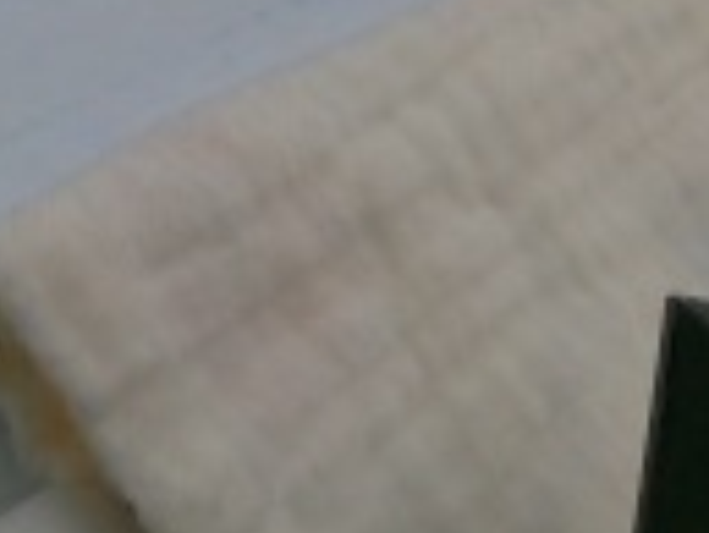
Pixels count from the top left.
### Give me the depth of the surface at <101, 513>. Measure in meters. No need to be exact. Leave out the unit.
0.10

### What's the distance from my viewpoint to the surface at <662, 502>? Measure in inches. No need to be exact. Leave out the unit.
4

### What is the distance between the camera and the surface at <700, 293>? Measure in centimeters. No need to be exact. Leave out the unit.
13

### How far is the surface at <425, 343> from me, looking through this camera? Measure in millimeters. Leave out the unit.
122

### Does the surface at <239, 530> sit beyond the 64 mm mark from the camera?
yes

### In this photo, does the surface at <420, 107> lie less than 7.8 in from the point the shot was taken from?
yes

